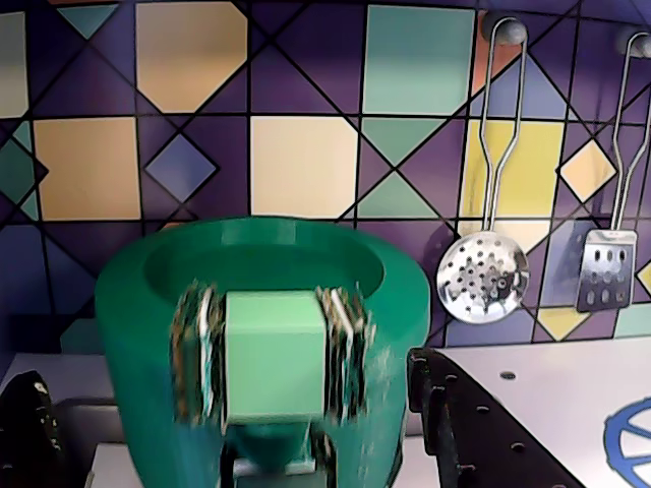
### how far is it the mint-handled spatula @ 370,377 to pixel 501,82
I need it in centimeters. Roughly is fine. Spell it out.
Not in the image

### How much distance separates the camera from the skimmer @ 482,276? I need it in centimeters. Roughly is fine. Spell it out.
Thirty-six centimetres

